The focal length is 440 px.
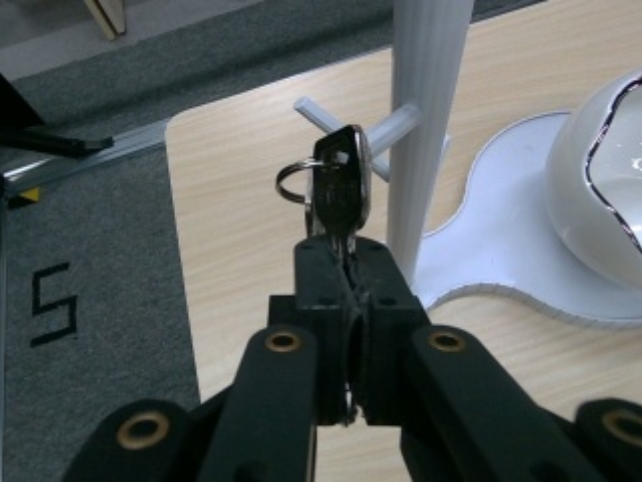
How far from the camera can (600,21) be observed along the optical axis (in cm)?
40.2

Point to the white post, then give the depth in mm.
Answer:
[426,121], 149 mm

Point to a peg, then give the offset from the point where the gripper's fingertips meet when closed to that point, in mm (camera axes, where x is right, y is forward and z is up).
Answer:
(384,127), offset (12, 5, 38)

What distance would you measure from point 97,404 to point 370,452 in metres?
0.854

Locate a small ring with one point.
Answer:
(295, 181)

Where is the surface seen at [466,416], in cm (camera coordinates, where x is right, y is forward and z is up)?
(1.9, 5.6, -2.2)

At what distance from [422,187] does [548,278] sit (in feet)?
0.509

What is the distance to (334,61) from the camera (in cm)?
127.1

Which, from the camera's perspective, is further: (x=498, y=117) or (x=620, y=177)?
(x=498, y=117)

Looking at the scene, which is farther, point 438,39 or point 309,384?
point 438,39

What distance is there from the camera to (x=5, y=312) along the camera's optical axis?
3.387 ft

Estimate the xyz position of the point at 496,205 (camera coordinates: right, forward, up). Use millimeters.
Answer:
(125, 315, 25)

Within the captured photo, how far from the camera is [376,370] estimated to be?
0.081 metres

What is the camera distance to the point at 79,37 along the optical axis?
1455 mm

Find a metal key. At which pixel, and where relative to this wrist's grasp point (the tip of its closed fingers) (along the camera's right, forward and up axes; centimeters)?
[340,189], offset (0.0, -0.5, 2.0)

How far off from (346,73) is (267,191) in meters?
0.141

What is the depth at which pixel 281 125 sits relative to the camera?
1.278 ft

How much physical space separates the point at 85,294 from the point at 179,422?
1.125m

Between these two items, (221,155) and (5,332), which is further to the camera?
(5,332)

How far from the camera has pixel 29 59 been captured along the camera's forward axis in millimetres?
1442

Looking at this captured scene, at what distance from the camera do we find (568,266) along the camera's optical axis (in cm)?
29.4
